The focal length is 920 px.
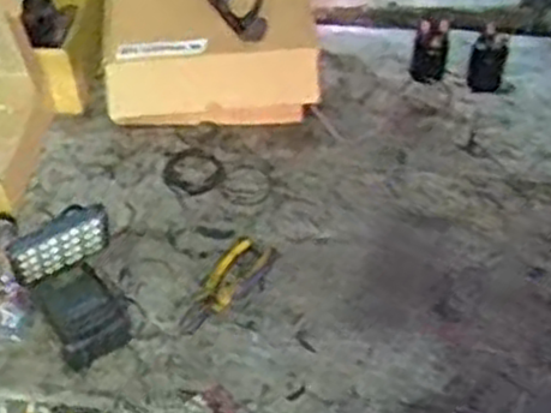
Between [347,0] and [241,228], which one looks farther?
[347,0]

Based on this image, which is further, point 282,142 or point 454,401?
point 282,142

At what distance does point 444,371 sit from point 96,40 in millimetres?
629

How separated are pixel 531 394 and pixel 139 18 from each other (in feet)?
2.21

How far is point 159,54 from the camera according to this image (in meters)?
1.16

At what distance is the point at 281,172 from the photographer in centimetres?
120.5

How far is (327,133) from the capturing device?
4.121 feet

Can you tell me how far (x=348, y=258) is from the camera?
43.99 inches

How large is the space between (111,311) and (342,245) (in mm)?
305

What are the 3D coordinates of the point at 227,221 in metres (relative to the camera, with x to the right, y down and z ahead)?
(-0.061, 0.019, 1.165)

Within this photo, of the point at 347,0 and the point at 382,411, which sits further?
the point at 347,0

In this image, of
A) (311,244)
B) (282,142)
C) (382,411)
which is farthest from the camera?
(282,142)

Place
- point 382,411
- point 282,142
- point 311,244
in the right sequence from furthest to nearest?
1. point 282,142
2. point 311,244
3. point 382,411

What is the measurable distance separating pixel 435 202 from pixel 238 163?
26.0 centimetres

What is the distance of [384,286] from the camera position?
43.14 inches

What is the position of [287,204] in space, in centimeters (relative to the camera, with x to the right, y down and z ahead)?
(1.5, -0.2, 117.2)

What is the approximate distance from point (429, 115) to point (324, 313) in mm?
350

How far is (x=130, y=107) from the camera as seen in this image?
3.806 ft

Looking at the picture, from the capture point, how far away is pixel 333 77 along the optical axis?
4.276 feet

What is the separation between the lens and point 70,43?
124.6cm

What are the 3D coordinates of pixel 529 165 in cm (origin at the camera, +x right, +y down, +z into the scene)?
(32.4, -5.1, 120.1)

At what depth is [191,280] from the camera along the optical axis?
111.2 cm

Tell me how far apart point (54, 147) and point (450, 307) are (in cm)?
57.6
